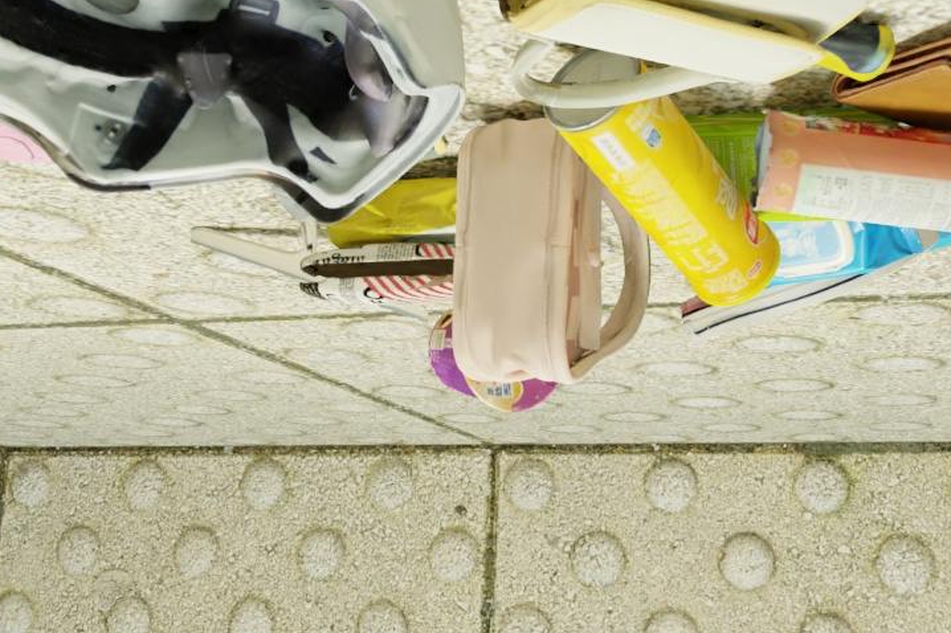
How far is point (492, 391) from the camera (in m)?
1.07
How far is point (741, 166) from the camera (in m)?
0.87
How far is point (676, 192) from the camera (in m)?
0.78
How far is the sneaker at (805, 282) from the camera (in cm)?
107.1
